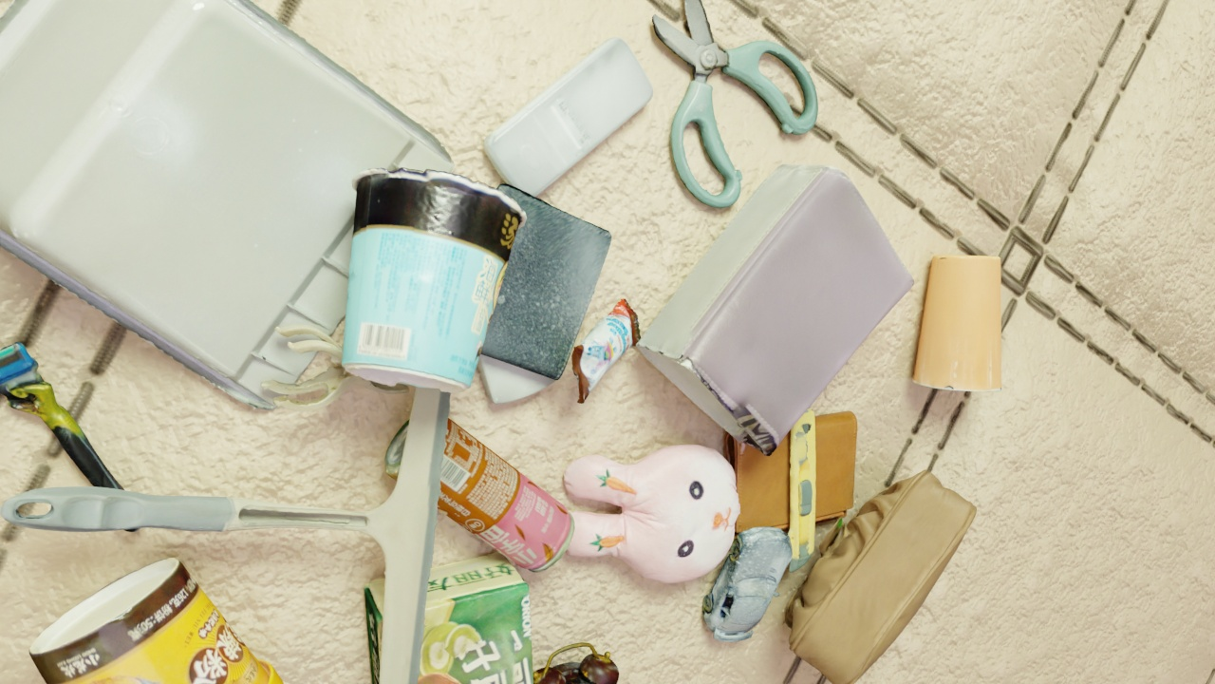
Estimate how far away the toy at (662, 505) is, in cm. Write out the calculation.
Opposite edges: (570, 513), (739, 513)
Real size ~ 14.0 cm
Size in the image = 739 - 570 = 169 px
Focal length ~ 870 px
Depth = focal length * real size / size in the image = 870 * 14.0 / 169 = 72.1 cm
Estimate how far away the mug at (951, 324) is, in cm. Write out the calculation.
Opposite edges: (956, 255), (956, 391)
Real size ~ 12.7 cm
Size in the image = 391 - 255 = 136 px
Depth = focal length * real size / size in the image = 870 * 12.7 / 136 = 81.2 cm
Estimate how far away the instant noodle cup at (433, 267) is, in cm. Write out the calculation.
Opposite edges: (433, 171), (433, 389)
Real size ~ 13.7 cm
Size in the image = 389 - 171 = 218 px
Depth = focal length * real size / size in the image = 870 * 13.7 / 218 = 54.7 cm
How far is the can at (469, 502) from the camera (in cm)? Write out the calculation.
Opposite edges: (397, 432), (565, 551)
Real size ~ 15.4 cm
Size in the image = sqrt((565 - 397)**2 + (551 - 432)**2) = 206 px
Depth = focal length * real size / size in the image = 870 * 15.4 / 206 = 65.0 cm
